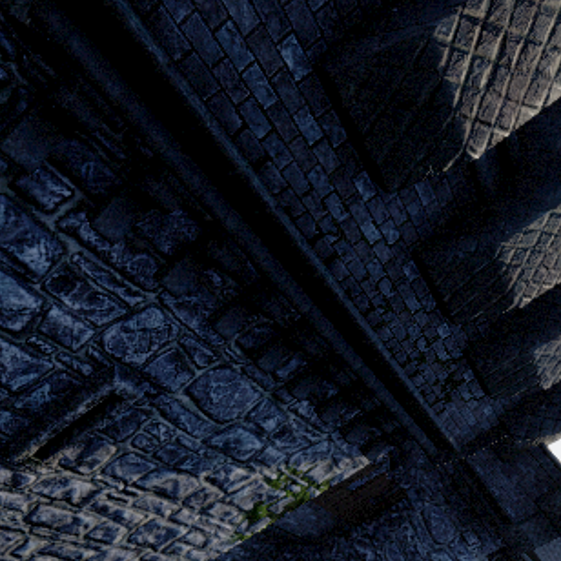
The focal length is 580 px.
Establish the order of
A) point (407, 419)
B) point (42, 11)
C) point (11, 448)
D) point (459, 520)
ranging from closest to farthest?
1. point (42, 11)
2. point (11, 448)
3. point (407, 419)
4. point (459, 520)

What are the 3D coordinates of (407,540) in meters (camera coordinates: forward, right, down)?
(19.57, 4.13, 8.73)

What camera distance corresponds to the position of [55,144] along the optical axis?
4.35 meters

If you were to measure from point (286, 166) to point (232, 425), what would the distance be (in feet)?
14.5

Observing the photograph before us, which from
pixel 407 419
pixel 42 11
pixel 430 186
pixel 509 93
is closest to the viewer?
pixel 42 11

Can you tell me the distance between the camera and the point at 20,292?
5.17 meters

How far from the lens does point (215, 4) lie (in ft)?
12.8

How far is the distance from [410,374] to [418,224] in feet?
8.92

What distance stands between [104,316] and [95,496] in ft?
11.8

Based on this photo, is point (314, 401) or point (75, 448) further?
point (314, 401)

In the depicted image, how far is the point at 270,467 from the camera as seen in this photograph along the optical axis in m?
9.43

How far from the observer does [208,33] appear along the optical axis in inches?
158

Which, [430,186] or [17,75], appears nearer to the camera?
[17,75]

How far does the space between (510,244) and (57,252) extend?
4320mm

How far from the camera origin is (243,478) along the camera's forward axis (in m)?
9.31

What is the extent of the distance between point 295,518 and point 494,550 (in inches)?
249

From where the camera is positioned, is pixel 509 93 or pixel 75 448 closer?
pixel 509 93

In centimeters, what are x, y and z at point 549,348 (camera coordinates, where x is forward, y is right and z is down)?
(804, 335, 93)

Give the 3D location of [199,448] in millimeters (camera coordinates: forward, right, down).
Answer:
(8201, -1196, 2467)

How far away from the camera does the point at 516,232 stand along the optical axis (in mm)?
6042

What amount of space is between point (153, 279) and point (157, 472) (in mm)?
3734

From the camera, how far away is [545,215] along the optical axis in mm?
6047

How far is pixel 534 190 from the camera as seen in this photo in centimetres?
617
